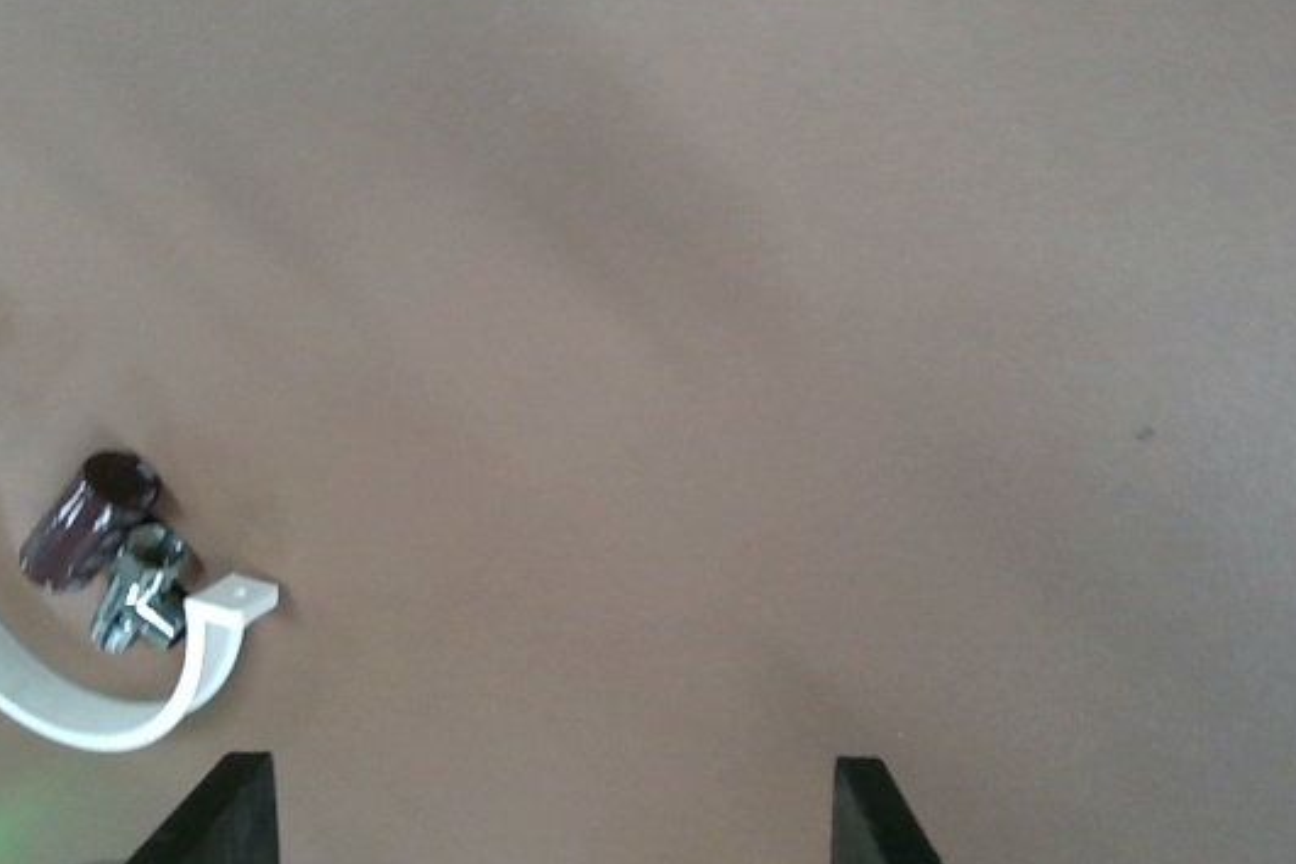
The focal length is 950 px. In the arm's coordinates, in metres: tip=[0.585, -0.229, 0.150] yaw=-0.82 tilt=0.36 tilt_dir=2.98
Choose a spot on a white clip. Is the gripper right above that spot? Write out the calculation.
White clip: pixel (59, 687)
Spot straight below the gripper: (717, 500)
Error right in the picture ≈ -0.299 m
Error up in the picture ≈ -0.119 m
Picture right, in the arm's axes = (cos(yaw), sin(yaw)) = (cos(-0.82), sin(-0.82)) = (0.682, -0.731)
Picture up, in the arm's axes = (-sin(yaw), cos(yaw)) = (0.731, 0.682)
Move = error right × picture right + error up × picture up = -0.299 × (0.682, -0.731) + (-0.119) × (0.731, 0.682) = (-0.291, 0.137) m
Goal = tip + move = (0.585, -0.229) + (-0.291, 0.137) = (0.294, -0.092) m
Distance to move = √((-0.291)² + 0.137²) = 0.322 m
Lined up (within 0.02 m)? 0.322 ≥ 0.02, so no
